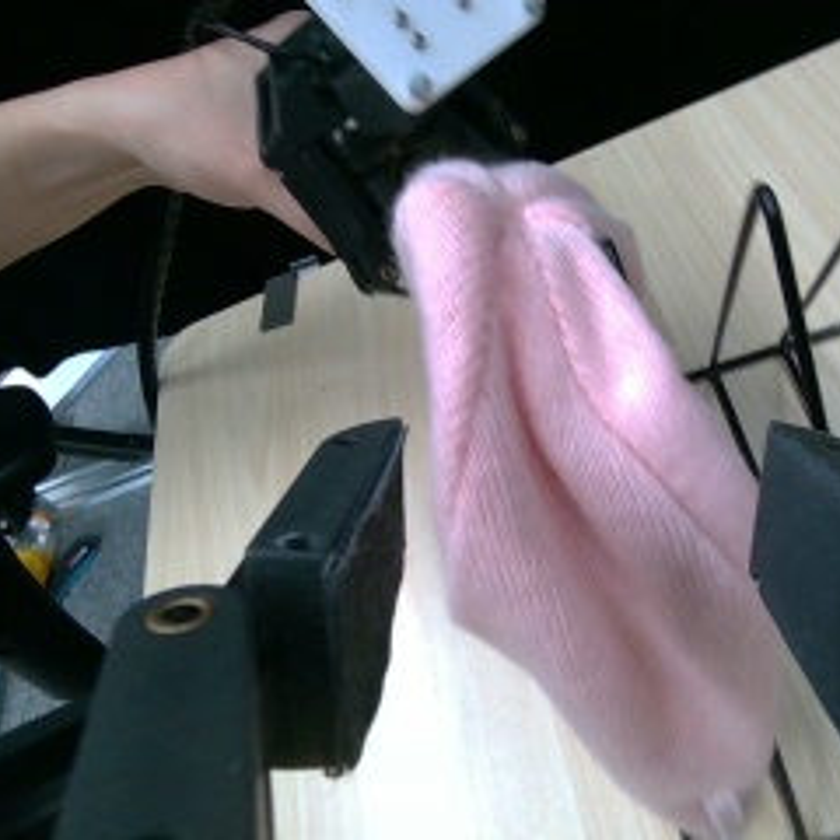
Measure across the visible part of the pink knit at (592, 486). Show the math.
Actual size: about 14.9 cm
Opposite edges: (545, 164), (638, 794)
Apparent size = sqrt((638 - 545)^2 + (794 - 164)^2) = 637 px
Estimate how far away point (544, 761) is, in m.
0.28
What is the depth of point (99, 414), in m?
1.47
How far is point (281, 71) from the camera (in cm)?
24.1
